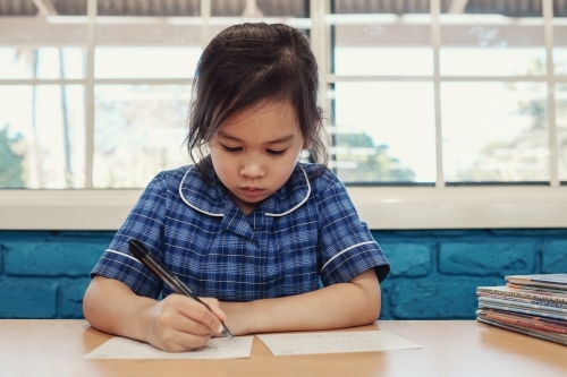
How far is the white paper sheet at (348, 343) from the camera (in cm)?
70.4
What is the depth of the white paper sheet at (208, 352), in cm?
65.5
